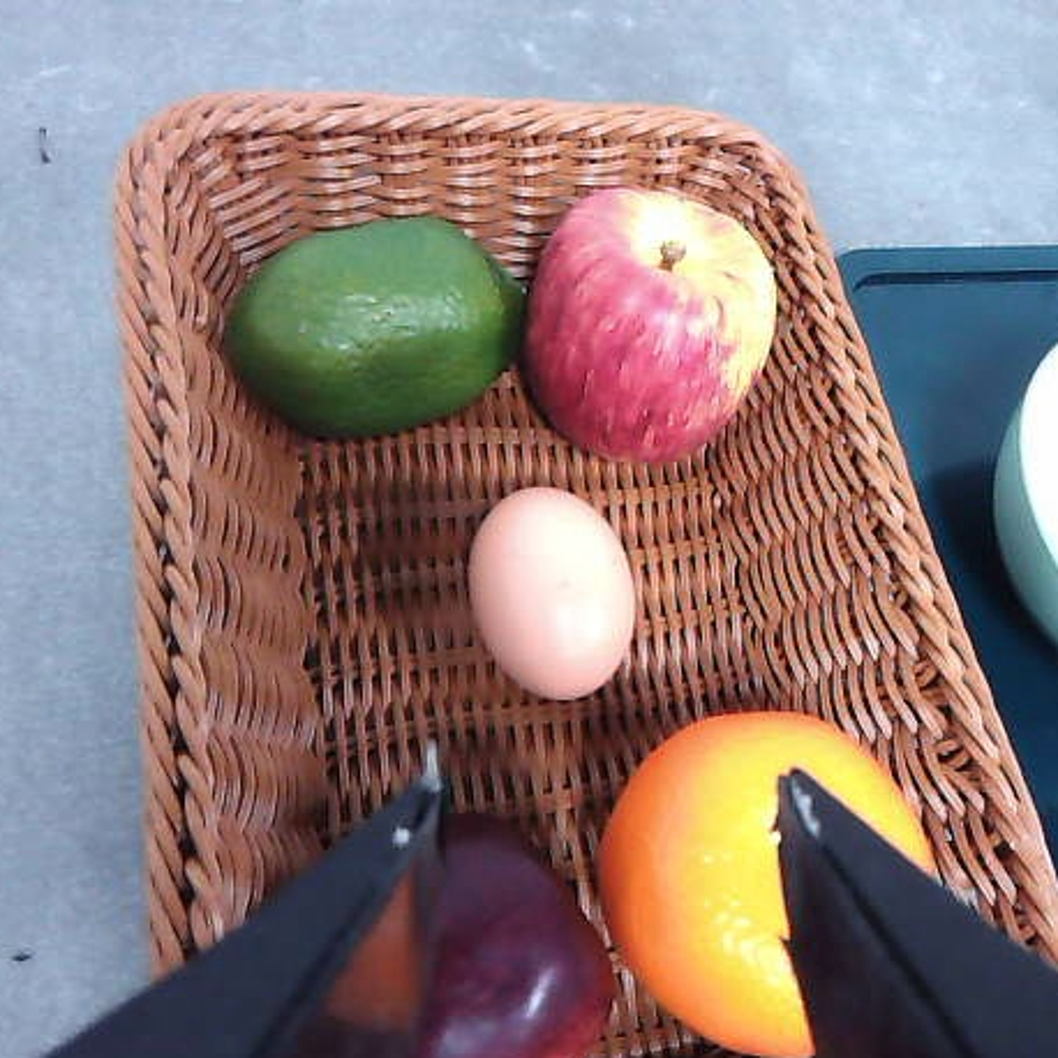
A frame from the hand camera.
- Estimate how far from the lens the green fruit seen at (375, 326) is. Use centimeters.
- That's 27.3 cm.
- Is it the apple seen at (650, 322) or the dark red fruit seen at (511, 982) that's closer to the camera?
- Looks like the dark red fruit.
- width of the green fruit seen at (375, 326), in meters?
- Best guess: 0.056 m.
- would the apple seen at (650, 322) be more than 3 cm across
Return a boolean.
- True
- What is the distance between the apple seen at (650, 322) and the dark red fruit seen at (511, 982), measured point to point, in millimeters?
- Roughly 162 mm in a straight line.
